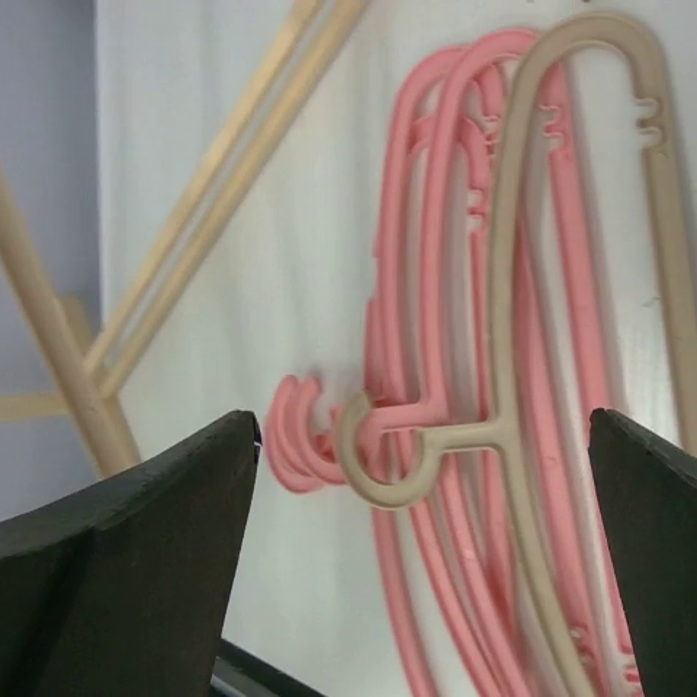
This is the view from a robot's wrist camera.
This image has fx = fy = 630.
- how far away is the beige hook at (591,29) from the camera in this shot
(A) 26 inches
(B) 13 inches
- B
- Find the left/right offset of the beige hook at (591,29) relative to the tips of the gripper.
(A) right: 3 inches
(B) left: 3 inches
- A
